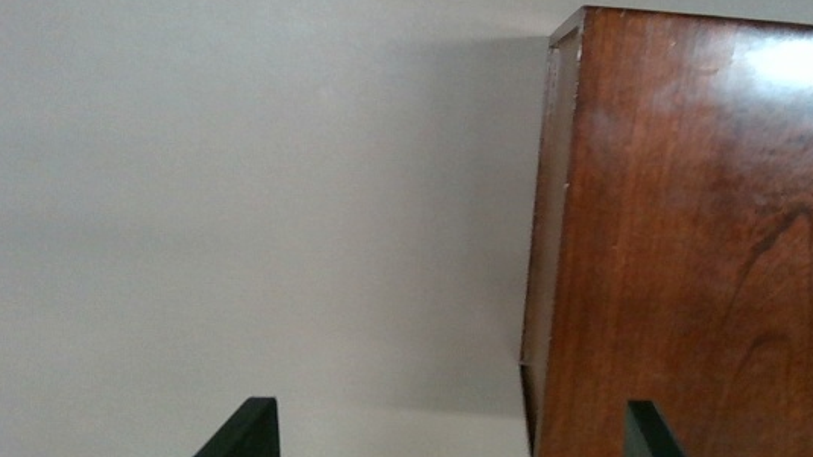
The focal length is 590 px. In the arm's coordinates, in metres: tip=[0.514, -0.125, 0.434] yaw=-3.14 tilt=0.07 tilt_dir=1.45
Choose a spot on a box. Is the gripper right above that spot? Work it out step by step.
Box: pixel (743, 248)
Going straight down, the gripper lands at: (481, 202)
Gap right in the image: about 0.178 m
Gap up in the image: about -0.003 m
Image right, in the arm's axes = (cos(yaw), sin(yaw)) = (cos(-3.14), sin(-3.14)) = (-1.000, -0.002)
Image up, in the arm's axes = (-sin(yaw), cos(yaw)) = (0.002, -1.000)
Move = gap right * image right + gap up * image up = 0.178 * (-1.000, -0.002) + (-0.003) * (0.002, -1.000) = (-0.178, 0.003) m
Goal = tip + move = (0.514, -0.125) + (-0.178, 0.003) = (0.336, -0.122) m
Distance to move = sqrt((-0.178)^2 + 0.003^2) = 0.178 m
Lined up (within 0.02 m)? 0.178 >= 0.02, so no
